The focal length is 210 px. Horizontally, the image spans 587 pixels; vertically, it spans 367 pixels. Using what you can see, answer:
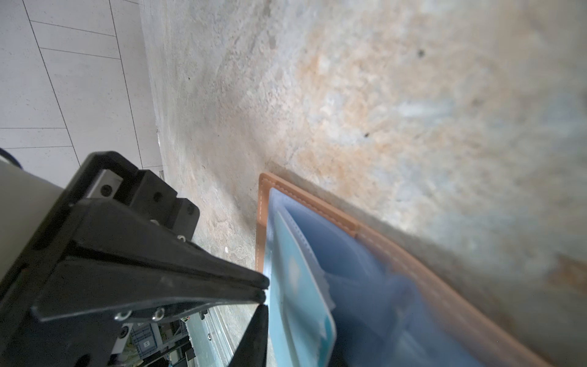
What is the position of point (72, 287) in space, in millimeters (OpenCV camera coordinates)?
(-76, 30, 75)

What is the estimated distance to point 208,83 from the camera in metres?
0.163

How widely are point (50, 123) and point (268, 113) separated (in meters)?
0.592

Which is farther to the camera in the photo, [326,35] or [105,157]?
[105,157]

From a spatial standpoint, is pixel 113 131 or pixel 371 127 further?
pixel 113 131

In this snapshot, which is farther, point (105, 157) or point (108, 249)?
point (105, 157)

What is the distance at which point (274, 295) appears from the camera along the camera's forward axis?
10.4 cm

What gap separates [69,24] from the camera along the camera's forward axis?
39.0 centimetres

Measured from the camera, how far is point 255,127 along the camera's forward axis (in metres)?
0.118

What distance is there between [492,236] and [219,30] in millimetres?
163

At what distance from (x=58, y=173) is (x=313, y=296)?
66.7 cm

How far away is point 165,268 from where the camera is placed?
82 mm

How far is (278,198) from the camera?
99 millimetres

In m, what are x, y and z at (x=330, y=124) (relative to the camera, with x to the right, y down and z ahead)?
(0.017, -0.024, 0.074)

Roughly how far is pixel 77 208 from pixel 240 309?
0.506 ft

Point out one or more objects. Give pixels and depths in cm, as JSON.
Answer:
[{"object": "teal credit card", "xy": [302, 302], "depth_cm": 8.3}]

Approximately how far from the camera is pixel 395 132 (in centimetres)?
5.6

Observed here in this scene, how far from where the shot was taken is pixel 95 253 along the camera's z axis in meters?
0.082
